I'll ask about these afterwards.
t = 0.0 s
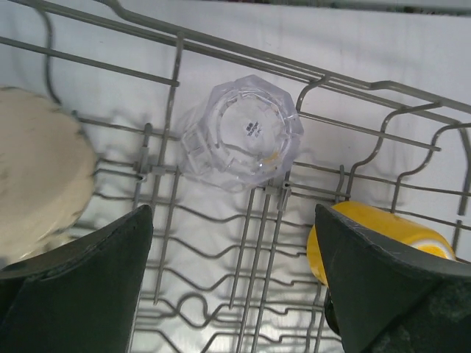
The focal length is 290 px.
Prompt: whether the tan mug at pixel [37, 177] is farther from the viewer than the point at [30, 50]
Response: no

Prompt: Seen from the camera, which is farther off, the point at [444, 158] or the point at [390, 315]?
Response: point at [444, 158]

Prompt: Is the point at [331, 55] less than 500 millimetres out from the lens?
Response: yes

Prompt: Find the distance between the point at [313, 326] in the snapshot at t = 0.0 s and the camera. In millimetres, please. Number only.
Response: 298

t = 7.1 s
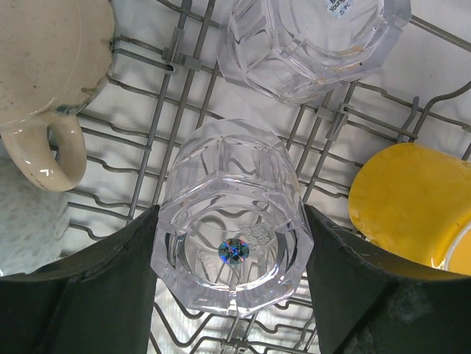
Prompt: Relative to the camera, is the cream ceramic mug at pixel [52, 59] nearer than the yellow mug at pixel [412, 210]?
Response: yes

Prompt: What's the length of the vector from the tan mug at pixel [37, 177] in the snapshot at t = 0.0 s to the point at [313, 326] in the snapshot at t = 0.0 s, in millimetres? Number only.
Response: 285

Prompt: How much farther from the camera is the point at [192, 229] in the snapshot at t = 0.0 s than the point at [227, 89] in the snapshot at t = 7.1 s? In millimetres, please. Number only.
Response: 53

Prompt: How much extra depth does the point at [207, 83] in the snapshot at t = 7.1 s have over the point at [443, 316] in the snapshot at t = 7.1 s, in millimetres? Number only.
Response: 152

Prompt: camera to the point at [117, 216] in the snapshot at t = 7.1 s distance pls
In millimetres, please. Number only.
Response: 222

